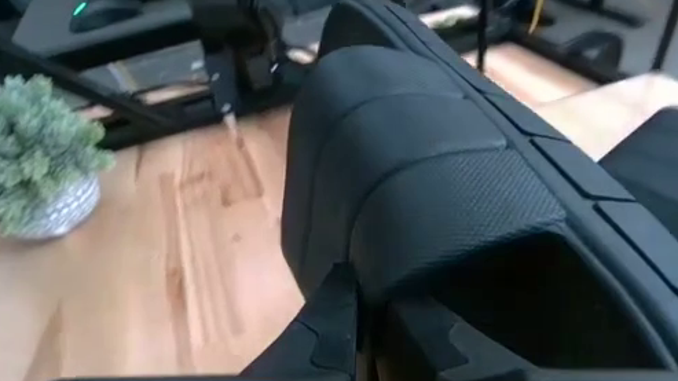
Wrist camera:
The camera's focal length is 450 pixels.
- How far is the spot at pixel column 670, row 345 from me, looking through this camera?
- Roughly 3 inches.
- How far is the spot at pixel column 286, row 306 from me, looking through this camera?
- Roughly 13 inches.
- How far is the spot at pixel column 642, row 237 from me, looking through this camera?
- Roughly 4 inches.
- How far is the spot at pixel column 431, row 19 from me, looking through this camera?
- Roughly 30 inches.
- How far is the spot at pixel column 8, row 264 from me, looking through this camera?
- Roughly 16 inches.
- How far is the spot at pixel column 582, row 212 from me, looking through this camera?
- Roughly 4 inches.
